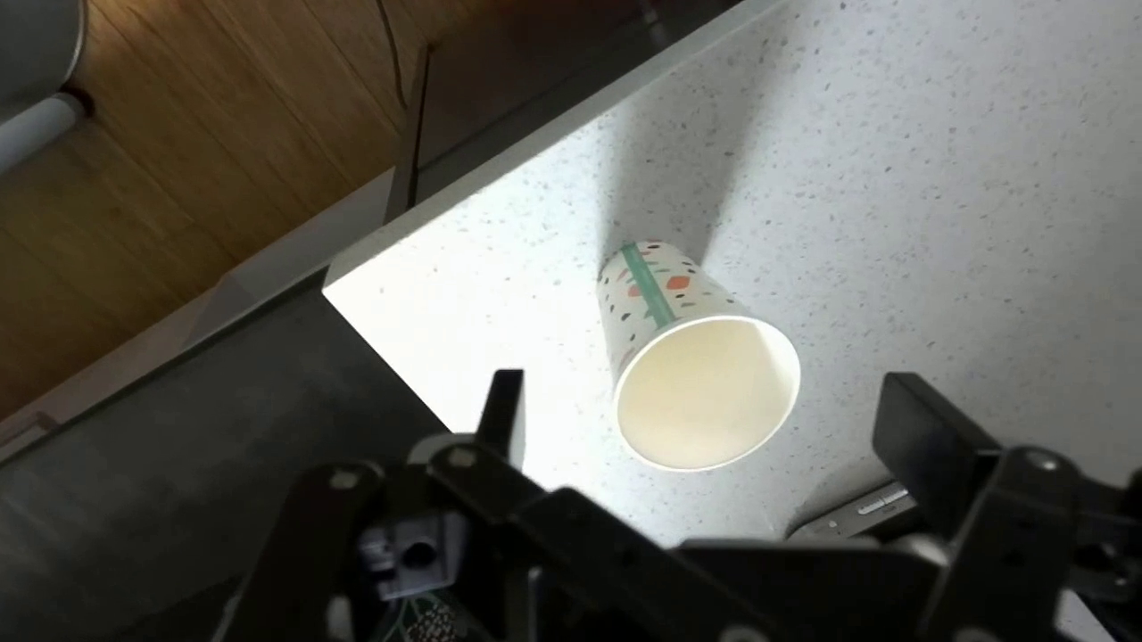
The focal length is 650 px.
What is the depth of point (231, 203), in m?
1.215
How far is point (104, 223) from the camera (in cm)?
119.3
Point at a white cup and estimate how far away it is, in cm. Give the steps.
Location: (703, 362)
Edge pixels: (600, 306), (766, 440)
Size in pixels = √((766 - 600)² + (440 - 306)²) = 213 px
Real size ≈ 10.5 cm
Depth = focal length × real size / size in pixels = 650 × 10.5 / 213 = 32.0 cm
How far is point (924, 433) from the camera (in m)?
0.138
